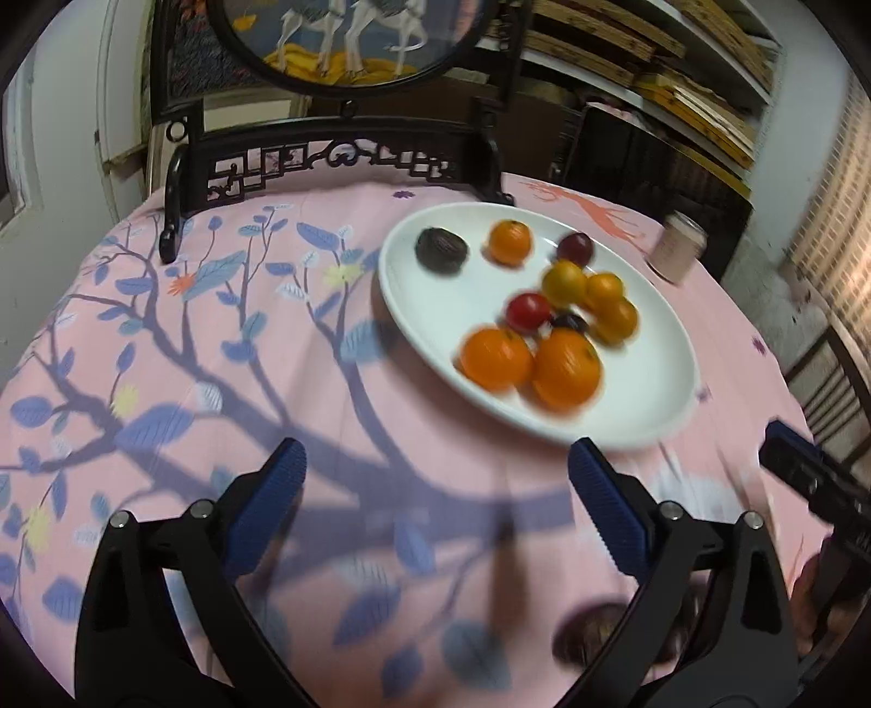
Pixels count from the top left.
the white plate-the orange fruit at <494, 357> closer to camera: orange fruit
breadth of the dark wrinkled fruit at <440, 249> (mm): 39
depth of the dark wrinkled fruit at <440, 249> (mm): 240
